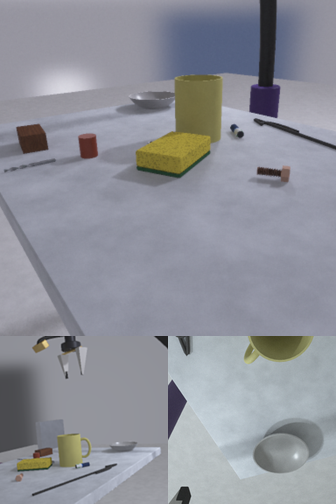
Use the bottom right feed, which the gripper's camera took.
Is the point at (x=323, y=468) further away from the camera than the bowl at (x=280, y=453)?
Yes.

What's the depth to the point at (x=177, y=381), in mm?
464 mm.

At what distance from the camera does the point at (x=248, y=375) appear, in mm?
449 mm.

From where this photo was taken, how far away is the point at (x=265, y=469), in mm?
566 mm.

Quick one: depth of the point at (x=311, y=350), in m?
0.412 m.

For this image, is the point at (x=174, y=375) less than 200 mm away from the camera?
No.

